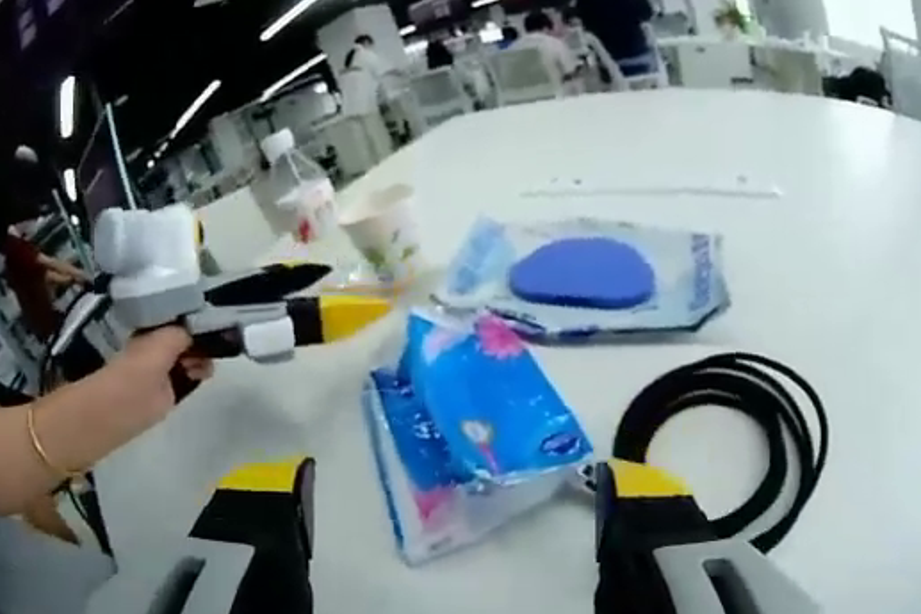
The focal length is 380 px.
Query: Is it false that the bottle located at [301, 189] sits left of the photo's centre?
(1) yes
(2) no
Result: (2) no
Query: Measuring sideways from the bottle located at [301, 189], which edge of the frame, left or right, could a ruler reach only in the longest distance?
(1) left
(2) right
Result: (2) right
